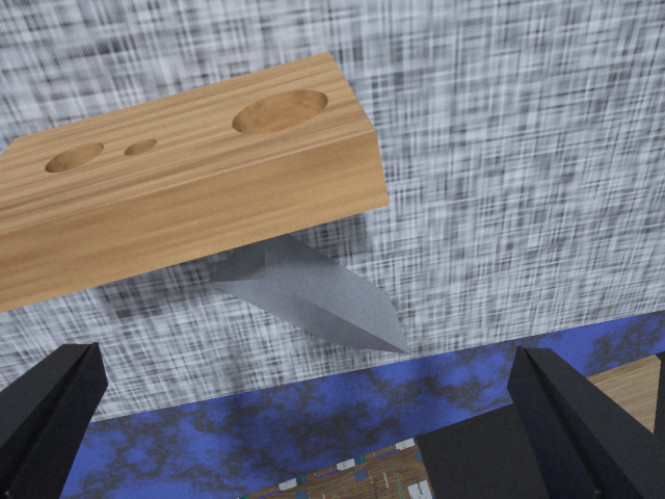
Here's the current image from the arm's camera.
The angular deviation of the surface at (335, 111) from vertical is 0°.
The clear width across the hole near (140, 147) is 0.010 meters.
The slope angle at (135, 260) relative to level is 0°.
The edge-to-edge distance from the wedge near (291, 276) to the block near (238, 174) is 0.037 meters.
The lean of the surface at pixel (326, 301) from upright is 0°.
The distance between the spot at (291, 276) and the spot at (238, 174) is 0.078 meters.
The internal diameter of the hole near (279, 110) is 0.028 meters.
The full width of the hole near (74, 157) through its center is 0.018 meters.
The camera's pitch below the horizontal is 53°.
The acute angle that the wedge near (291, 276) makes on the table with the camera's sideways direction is 40°.
